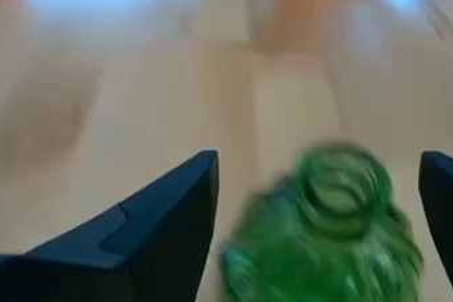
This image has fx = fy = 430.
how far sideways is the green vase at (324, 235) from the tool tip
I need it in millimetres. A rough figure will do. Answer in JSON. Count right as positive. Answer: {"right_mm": 2}
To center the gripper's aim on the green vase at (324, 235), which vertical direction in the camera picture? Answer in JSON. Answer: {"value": "down"}
